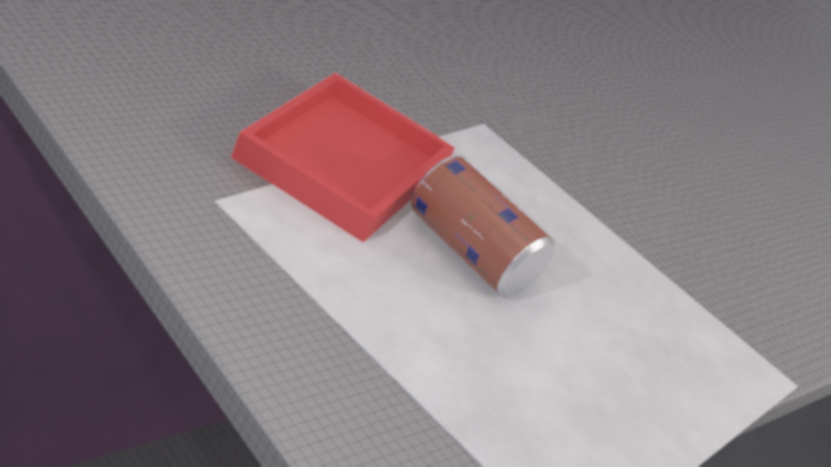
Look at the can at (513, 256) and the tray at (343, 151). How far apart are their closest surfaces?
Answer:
around 6 mm
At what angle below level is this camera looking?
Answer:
around 34°
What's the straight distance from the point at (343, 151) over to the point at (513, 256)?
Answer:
around 206 mm
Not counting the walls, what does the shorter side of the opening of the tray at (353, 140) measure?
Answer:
around 124 mm
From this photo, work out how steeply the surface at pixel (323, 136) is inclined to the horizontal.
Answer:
around 0°
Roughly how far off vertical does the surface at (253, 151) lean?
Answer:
around 1°
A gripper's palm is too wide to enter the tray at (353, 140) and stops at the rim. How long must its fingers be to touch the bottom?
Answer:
around 20 mm
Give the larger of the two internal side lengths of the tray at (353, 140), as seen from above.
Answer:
around 158 mm
